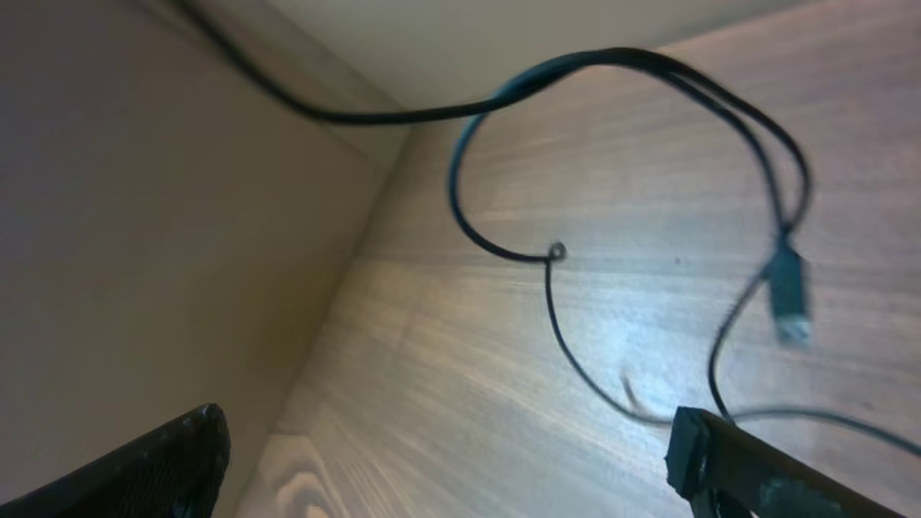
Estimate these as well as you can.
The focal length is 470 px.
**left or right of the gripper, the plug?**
right

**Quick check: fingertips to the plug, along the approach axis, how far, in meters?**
0.191

